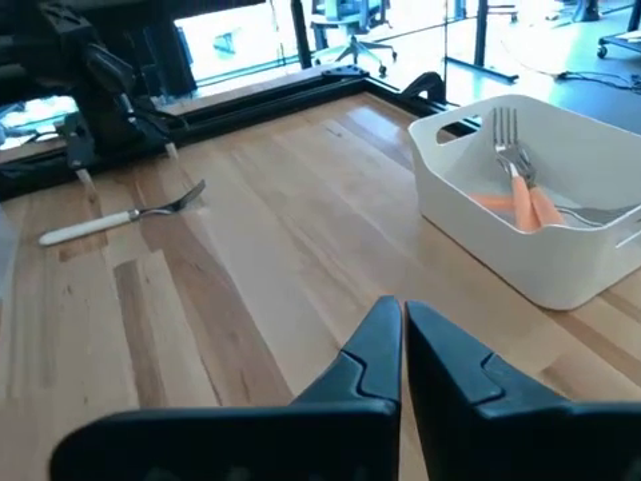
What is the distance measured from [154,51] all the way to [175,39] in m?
0.18

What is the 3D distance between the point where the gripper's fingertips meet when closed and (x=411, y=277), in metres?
0.25

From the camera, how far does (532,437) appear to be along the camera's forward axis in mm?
40

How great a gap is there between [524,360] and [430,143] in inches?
8.44

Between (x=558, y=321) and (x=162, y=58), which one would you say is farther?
(x=162, y=58)

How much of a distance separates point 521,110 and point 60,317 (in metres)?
0.45

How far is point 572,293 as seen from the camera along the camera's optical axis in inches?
11.01

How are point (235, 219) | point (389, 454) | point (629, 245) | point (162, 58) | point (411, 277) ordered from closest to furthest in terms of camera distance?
point (389, 454)
point (629, 245)
point (411, 277)
point (235, 219)
point (162, 58)

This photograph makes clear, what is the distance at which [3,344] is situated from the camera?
0.36 m

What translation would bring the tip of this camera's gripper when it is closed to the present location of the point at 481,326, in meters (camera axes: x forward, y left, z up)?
(0.189, -0.091, -0.042)

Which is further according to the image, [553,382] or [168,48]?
[168,48]

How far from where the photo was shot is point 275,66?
3469 millimetres

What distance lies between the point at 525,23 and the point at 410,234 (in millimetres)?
4304

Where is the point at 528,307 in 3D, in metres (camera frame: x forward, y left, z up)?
(0.302, -0.152, -0.049)

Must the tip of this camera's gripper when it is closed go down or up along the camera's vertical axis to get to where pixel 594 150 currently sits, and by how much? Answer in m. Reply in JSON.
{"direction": "up", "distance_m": 0.096}

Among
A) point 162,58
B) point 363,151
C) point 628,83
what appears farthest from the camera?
point 162,58

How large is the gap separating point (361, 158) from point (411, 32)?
3383 mm

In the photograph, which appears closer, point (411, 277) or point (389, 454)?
point (389, 454)

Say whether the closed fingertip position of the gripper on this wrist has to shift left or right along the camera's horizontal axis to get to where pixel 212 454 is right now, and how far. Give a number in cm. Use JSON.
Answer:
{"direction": "left", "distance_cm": 3.2}

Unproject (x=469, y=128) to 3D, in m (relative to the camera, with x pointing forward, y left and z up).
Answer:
(0.509, -0.181, 0.135)

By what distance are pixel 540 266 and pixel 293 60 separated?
336.4cm

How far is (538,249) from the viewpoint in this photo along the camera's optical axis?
0.890 feet

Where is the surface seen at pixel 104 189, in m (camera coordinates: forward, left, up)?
(0.549, 0.255, 0.061)

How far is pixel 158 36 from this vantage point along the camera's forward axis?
123.52 inches

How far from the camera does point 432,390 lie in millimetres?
73

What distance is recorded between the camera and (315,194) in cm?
47.0

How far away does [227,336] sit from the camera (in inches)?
13.02
